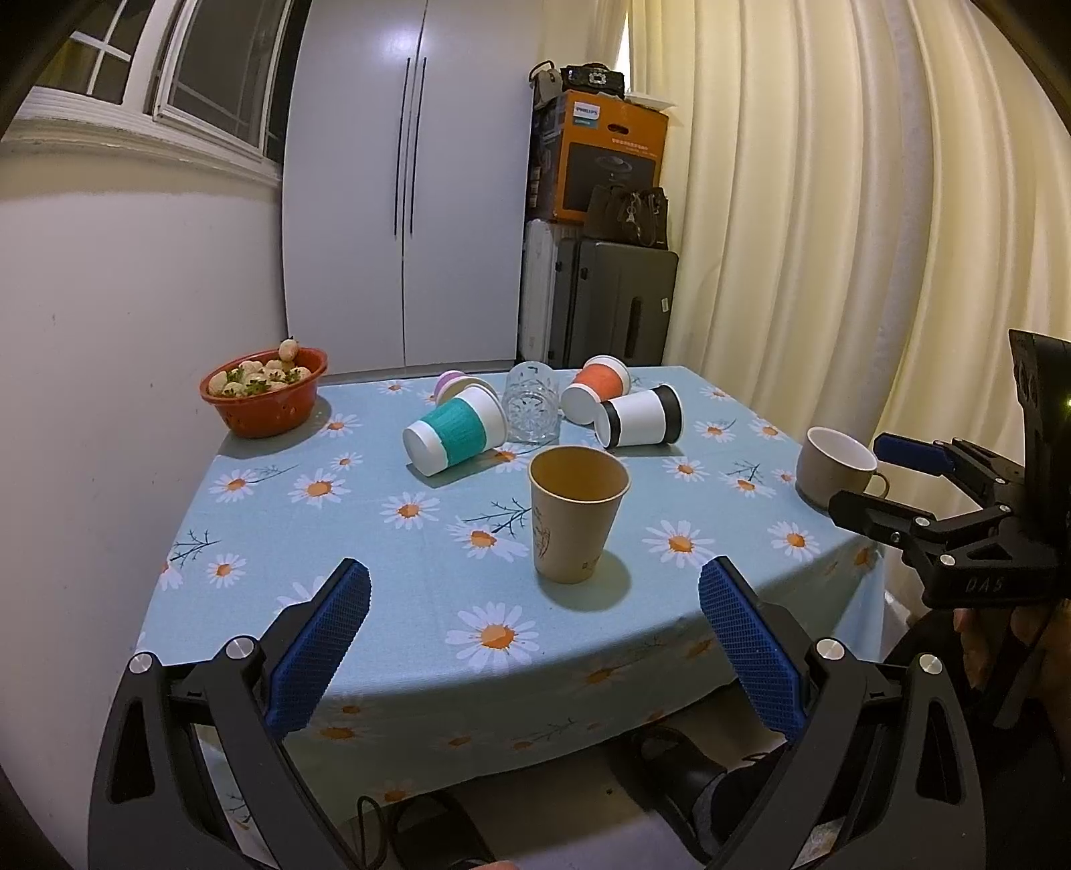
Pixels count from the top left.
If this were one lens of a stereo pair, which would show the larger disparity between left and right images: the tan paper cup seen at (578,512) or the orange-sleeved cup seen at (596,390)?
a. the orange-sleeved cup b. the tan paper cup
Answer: b
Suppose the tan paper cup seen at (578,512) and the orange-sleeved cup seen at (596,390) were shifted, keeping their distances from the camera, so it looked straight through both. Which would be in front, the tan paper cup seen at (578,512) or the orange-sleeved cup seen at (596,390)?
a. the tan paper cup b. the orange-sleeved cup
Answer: a
